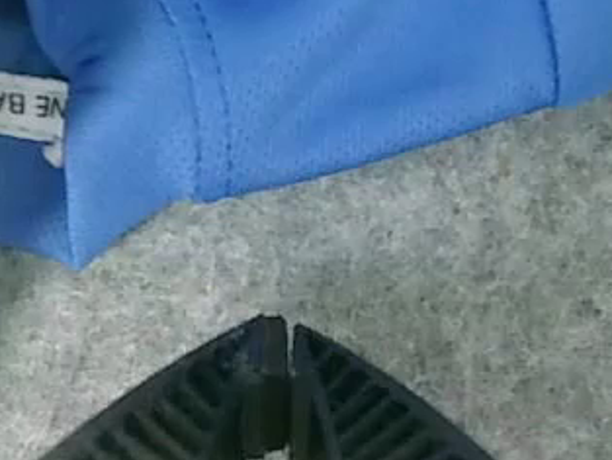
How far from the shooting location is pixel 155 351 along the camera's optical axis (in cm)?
14.0

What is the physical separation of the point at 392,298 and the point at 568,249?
29 millimetres

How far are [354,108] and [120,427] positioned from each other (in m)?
0.06

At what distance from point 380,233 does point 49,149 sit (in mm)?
53

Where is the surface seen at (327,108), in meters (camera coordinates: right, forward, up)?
(0.003, 0.131, 0.018)

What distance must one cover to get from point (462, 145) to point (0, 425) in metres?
0.09

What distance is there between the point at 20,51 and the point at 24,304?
0.04 m

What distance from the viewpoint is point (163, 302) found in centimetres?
14.1

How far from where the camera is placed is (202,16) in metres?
0.13

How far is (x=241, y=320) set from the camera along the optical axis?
0.14 metres

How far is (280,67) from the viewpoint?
0.13 meters

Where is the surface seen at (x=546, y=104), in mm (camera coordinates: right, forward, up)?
(36, 131, 19)

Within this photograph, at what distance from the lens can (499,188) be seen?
0.14 metres

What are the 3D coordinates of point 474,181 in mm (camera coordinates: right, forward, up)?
(27, 138, 8)

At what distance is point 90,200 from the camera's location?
0.13 meters

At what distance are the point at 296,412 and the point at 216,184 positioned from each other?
0.122ft

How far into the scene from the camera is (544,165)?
137 mm

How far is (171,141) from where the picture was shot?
13.3cm
